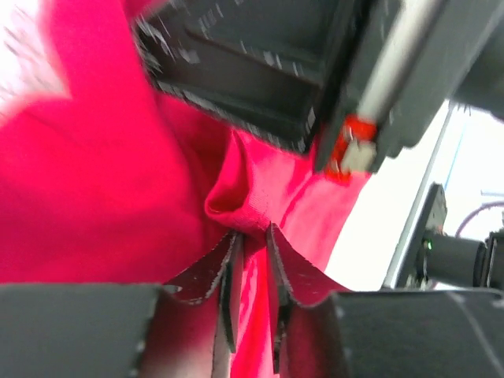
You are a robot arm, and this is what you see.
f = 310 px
- What lateral correction lines the TCP up with the crimson cloth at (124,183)?
[a] right 2.0 in
[b] left 2.0 in
- b
